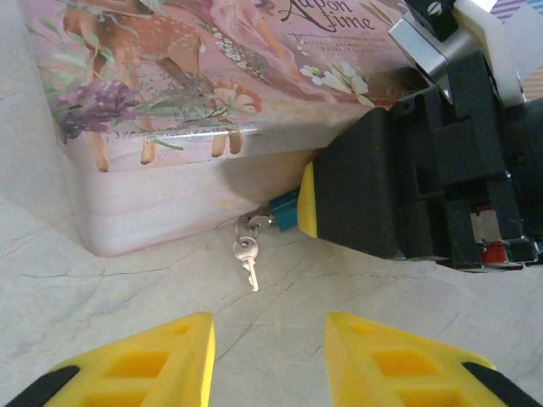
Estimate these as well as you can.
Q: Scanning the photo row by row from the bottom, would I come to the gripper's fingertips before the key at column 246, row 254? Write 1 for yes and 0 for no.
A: 1
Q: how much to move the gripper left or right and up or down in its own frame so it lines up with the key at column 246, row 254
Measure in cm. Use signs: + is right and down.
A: [-1.2, 3.4]
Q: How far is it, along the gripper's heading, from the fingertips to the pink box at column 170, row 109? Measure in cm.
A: 4.3
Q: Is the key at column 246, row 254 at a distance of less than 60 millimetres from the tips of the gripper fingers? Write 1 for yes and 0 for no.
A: 0
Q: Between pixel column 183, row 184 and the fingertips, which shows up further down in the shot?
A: the fingertips
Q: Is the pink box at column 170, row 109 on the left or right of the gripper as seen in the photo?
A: left
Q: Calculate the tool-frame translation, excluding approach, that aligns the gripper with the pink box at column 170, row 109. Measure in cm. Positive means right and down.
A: [-3.2, -5.3]
